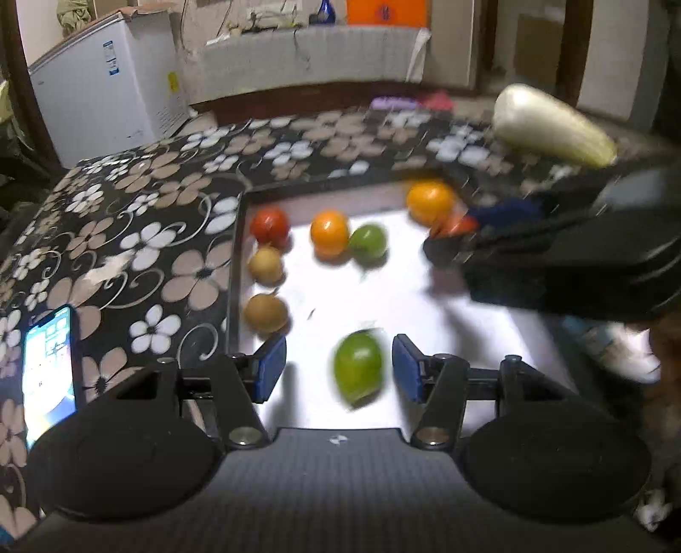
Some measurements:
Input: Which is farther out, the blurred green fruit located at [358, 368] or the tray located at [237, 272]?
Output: The tray
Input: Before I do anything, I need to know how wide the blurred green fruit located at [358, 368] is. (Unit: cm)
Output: 2.6 cm
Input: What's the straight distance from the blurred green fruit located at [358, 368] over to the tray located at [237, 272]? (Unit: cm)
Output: 9.8 cm
